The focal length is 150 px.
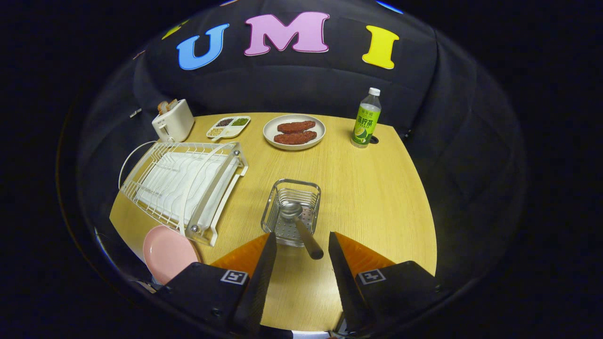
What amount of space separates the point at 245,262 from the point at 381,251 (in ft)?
0.893

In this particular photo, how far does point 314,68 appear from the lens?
493 millimetres

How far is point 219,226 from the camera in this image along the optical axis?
273mm

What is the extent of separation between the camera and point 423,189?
35.2 cm

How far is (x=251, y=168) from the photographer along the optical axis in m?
0.388

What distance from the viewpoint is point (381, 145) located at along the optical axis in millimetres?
479

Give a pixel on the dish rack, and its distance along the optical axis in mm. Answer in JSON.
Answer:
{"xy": [182, 186], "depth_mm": 322}

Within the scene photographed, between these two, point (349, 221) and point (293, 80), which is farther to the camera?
point (293, 80)

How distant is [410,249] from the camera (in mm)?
241

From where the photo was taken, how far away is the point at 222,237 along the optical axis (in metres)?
0.258

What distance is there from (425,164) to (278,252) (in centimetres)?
87.6

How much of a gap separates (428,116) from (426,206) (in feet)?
2.080

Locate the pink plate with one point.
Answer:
(167, 252)

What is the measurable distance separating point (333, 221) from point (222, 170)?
0.846ft

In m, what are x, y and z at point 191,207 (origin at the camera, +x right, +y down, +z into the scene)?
(-0.271, 0.087, 0.283)

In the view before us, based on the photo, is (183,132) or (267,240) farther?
(183,132)

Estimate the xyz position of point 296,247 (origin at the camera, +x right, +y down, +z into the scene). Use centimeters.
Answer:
(-1.8, 15.3, 25.7)

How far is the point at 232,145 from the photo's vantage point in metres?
0.327

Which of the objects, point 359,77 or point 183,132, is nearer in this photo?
point 183,132
